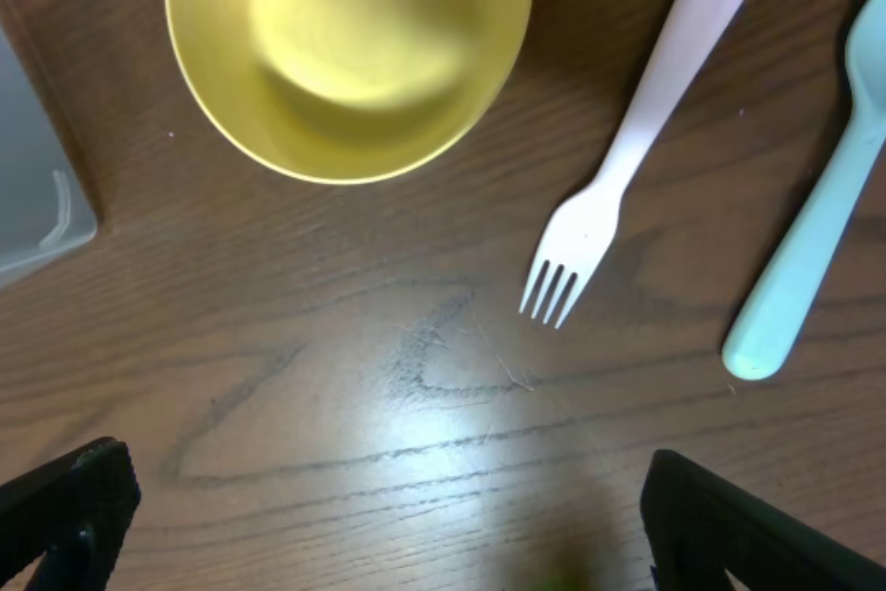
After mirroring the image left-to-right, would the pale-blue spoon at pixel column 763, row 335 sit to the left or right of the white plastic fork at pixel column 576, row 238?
left
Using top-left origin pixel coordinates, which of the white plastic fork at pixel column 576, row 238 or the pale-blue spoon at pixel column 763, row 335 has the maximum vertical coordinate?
the pale-blue spoon
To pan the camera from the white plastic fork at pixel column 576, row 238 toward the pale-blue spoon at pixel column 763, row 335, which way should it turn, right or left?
right
